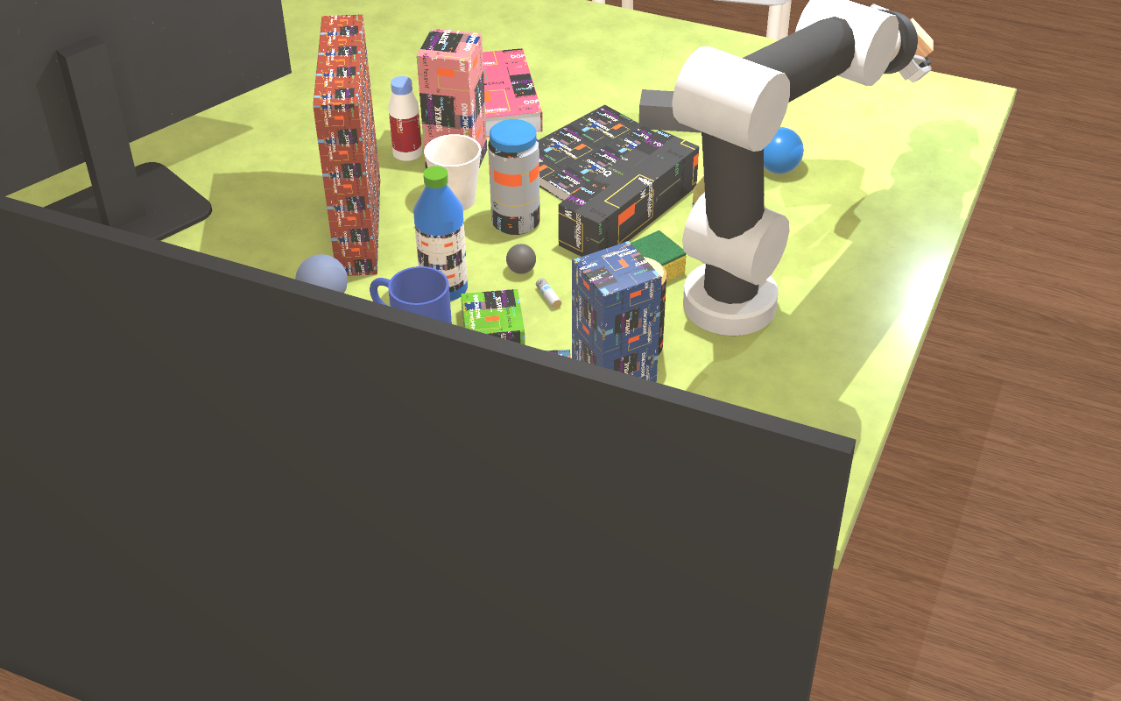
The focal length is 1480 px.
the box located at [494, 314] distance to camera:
1.9 metres.
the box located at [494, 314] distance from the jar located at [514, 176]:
0.2 metres.
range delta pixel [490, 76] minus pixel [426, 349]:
0.8 metres.
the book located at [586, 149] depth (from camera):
2.1 metres.
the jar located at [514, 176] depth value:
2.0 metres.
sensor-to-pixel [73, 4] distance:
1.8 metres.
